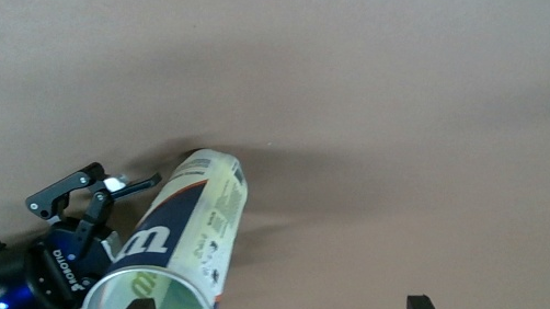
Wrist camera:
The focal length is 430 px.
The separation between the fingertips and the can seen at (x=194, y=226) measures 5.5 inches.
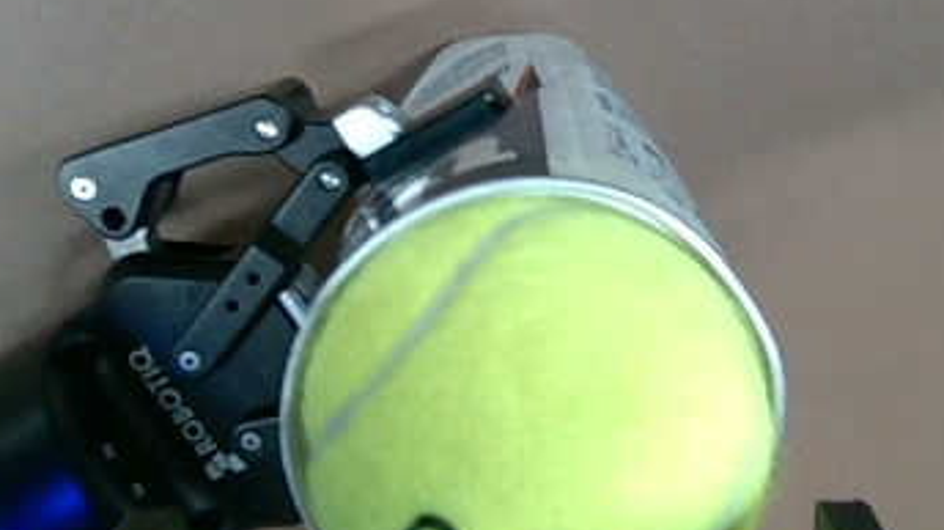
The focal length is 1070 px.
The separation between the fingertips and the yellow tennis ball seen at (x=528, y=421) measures 0.6 inches.
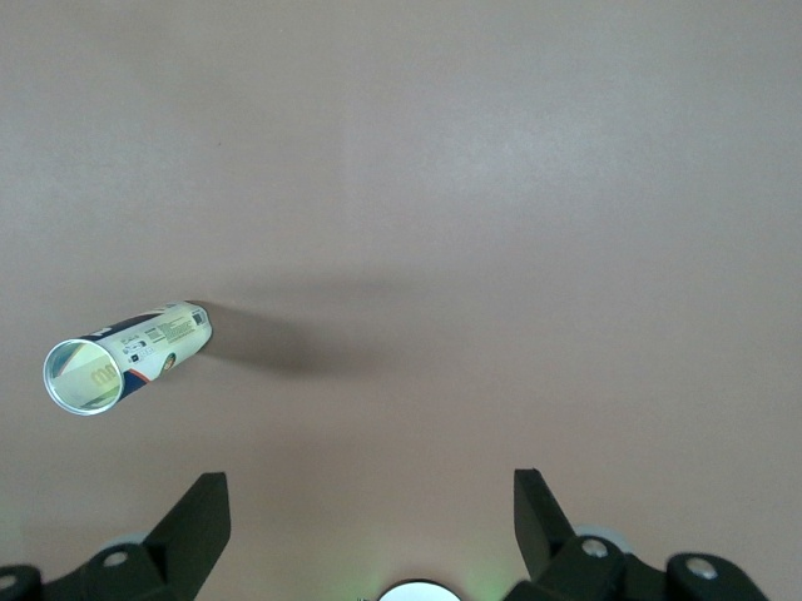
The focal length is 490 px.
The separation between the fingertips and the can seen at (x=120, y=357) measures 15.5 inches.
